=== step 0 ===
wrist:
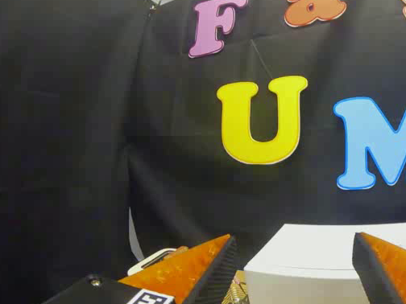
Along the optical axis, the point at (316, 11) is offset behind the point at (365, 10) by 102 mm.
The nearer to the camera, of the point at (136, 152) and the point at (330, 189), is the point at (330, 189).
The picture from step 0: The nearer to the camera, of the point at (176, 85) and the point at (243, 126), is the point at (243, 126).
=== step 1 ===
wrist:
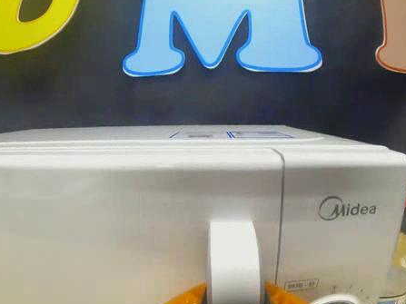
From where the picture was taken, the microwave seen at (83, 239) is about 124 mm away.
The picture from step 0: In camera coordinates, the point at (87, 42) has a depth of 920 mm.
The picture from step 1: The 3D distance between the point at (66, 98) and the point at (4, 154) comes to 418 mm.
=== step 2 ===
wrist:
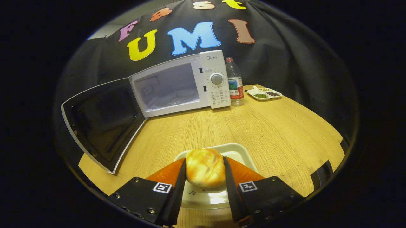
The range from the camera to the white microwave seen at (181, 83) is 381 mm.
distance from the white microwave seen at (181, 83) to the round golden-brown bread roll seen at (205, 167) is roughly 362 mm
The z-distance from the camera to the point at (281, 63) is 505 mm.
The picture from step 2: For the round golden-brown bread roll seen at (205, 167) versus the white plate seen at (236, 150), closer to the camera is the round golden-brown bread roll.
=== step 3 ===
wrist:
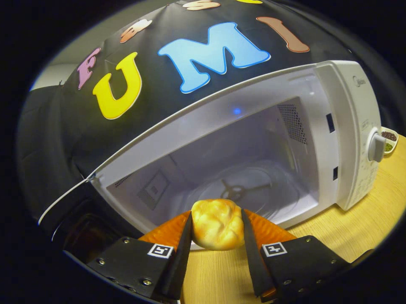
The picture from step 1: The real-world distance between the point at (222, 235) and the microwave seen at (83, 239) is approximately 64 mm.
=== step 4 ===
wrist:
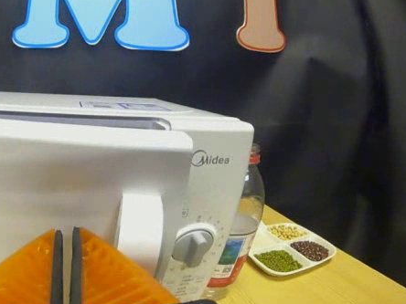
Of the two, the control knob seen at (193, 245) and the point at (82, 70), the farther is the point at (82, 70).
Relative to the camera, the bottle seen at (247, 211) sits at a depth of 288 mm.
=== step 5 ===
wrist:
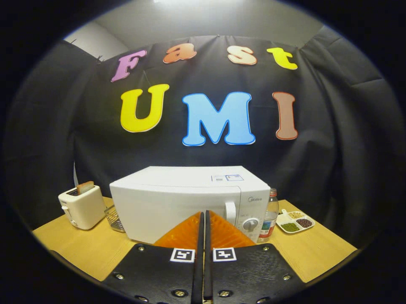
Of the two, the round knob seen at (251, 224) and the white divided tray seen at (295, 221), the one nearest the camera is the round knob.
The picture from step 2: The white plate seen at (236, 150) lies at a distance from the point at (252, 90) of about 406 mm.
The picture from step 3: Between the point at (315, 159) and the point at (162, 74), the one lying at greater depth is the point at (162, 74).
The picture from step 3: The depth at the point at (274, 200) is 194 mm.
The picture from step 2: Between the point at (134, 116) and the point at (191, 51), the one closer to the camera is the point at (134, 116).
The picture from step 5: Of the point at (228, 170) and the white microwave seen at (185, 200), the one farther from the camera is the point at (228, 170).
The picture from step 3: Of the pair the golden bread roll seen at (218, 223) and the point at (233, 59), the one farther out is the point at (233, 59).
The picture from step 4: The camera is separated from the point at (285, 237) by 469 mm.
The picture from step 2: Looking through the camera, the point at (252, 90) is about 481 mm away.
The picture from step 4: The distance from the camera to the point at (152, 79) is 547 mm.
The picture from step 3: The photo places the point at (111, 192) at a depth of 148 mm.
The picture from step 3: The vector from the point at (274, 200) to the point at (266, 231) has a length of 135 mm.
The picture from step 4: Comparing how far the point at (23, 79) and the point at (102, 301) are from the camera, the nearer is the point at (102, 301).
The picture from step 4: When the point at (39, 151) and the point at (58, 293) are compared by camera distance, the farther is the point at (39, 151).
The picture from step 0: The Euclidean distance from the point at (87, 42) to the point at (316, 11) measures 885 mm.
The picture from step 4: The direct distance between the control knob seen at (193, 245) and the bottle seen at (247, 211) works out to 80 mm.
